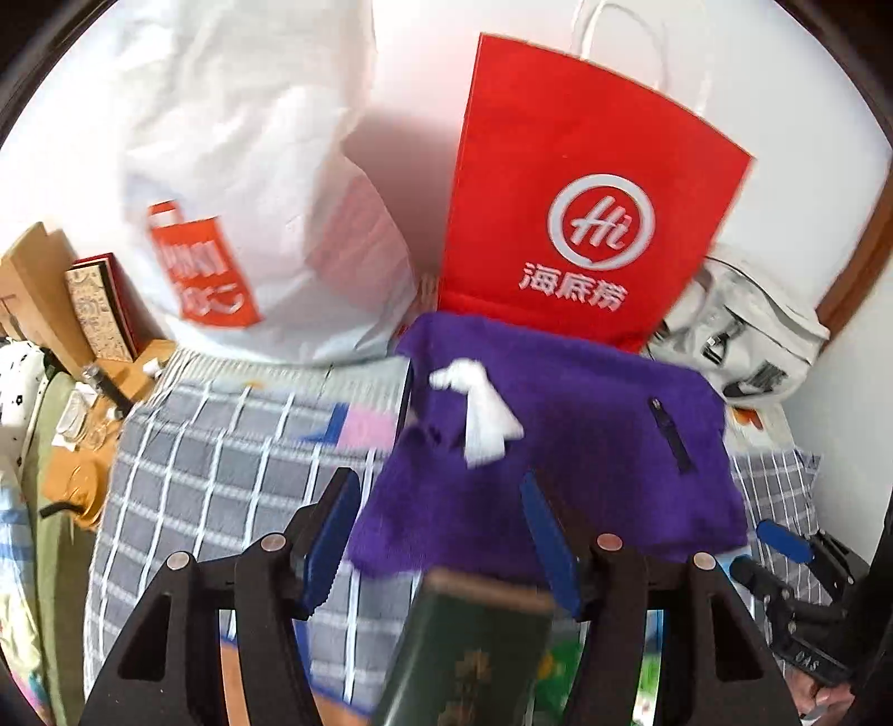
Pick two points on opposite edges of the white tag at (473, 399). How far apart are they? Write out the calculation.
True size: about 8.9 cm
Edges: (455, 359), (500, 458)
Size in the image = sqrt((500 - 455)^2 + (458 - 359)^2) = 109 px
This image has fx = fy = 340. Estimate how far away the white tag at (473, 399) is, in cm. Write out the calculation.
Distance = focal length * true size / size in the image = 340 * 8.9 / 109 = 27.8 cm
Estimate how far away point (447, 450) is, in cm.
25.0
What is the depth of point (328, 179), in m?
0.15
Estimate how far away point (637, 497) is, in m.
0.26
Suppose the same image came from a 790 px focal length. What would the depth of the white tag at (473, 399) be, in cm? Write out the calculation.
Distance = focal length * true size / size in the image = 790 * 8.9 / 109 = 64.5 cm
